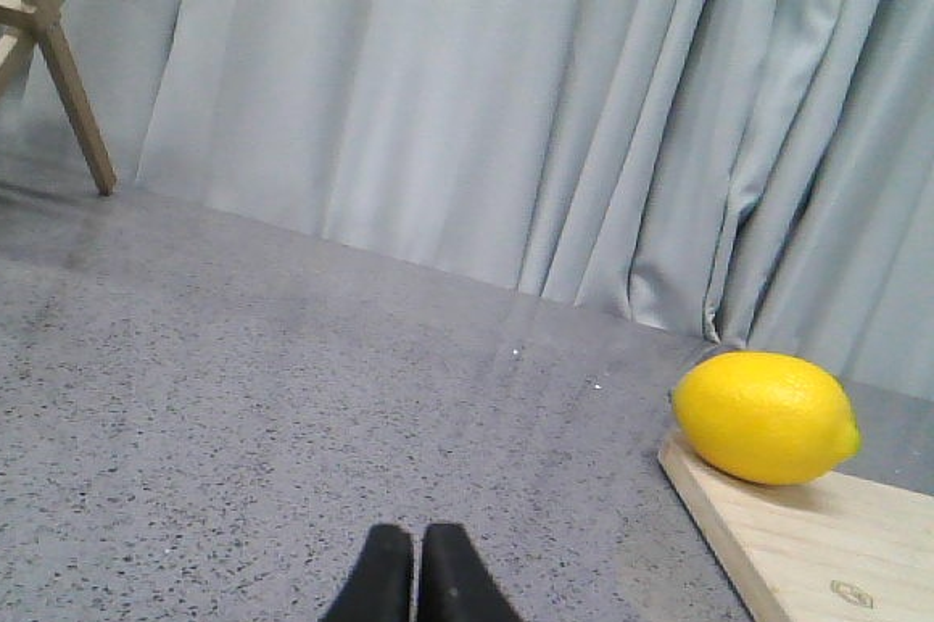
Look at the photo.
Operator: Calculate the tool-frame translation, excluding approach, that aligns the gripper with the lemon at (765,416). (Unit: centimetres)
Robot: It's 17.2 centimetres to the right and 9.2 centimetres down.
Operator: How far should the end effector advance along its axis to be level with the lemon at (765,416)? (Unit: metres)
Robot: 0.253 metres along the approach axis.
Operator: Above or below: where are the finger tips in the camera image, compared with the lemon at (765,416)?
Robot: In the camera image, the finger tips are below the lemon at (765,416).
